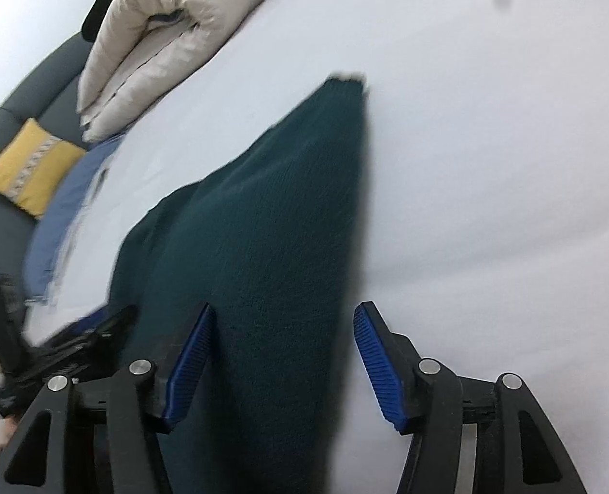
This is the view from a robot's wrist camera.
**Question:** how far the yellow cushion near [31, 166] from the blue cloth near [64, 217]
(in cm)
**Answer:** 38.7

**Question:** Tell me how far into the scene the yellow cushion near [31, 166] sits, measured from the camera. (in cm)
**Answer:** 79.8

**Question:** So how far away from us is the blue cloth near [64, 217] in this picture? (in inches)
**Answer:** 29.7

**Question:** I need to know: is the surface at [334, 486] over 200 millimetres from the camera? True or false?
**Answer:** false

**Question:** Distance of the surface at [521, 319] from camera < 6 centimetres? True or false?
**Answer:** false

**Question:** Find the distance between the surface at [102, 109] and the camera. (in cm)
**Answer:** 84.0

